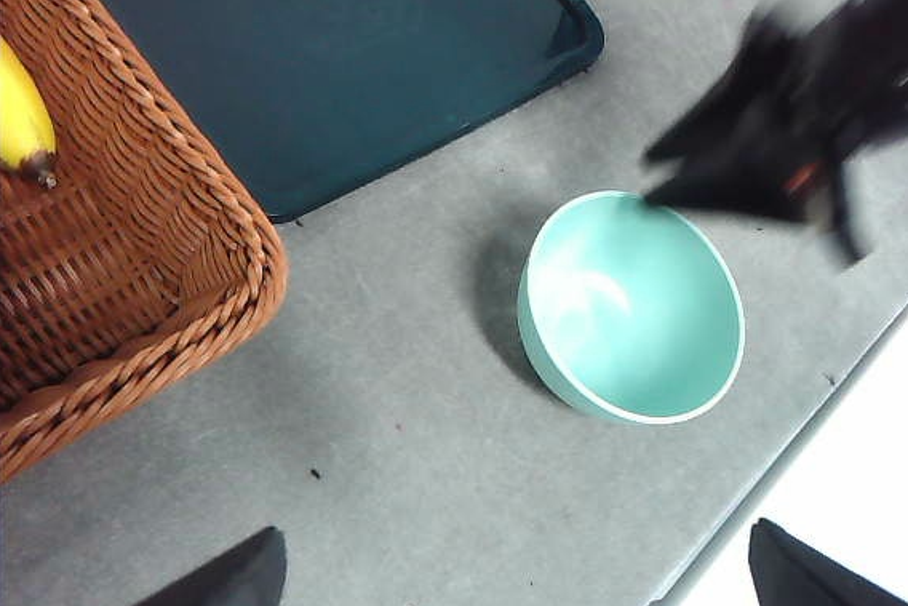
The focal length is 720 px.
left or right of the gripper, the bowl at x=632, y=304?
The bowl at x=632, y=304 is positioned to the gripper's right.

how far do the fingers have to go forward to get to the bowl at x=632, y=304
The forward distance from the fingertips along the gripper's pointing direction to the bowl at x=632, y=304 is 0.292 meters.

